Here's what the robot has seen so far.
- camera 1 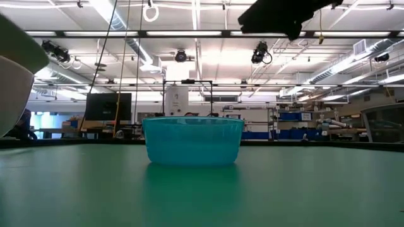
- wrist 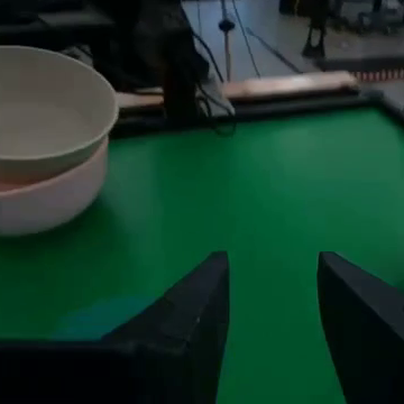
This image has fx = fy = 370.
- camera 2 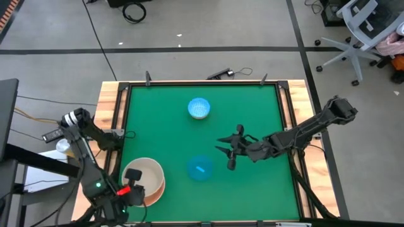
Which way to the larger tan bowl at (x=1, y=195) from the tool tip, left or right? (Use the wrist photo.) left
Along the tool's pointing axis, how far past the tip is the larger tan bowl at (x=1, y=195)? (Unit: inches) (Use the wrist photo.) 7.4
